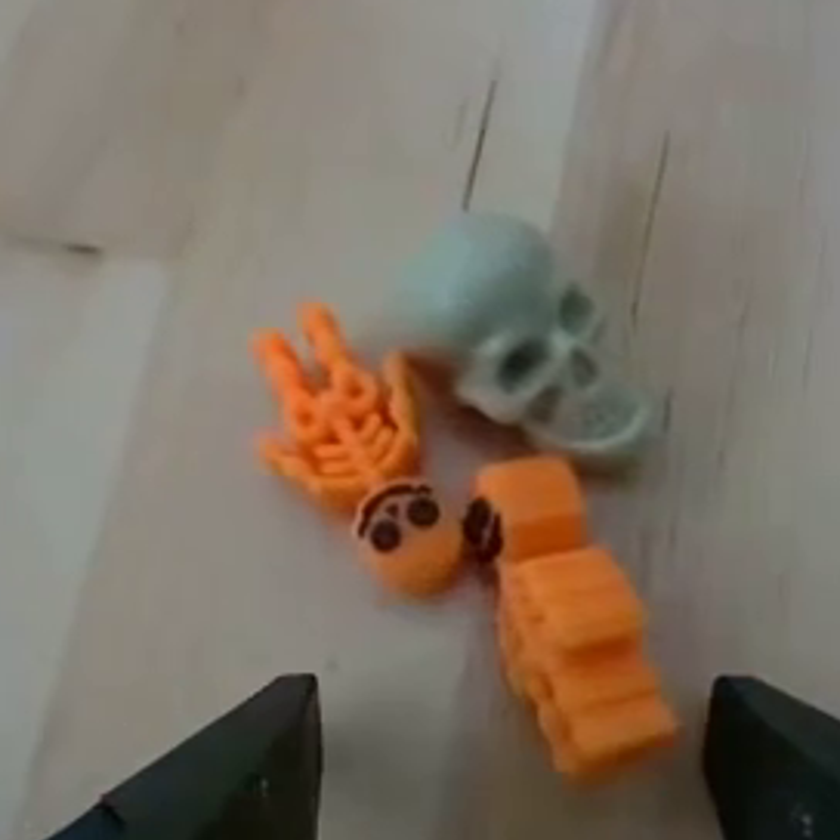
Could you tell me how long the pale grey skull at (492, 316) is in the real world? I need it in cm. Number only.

3.1

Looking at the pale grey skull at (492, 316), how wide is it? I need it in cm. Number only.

1.7

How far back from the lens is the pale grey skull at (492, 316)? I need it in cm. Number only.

10.5

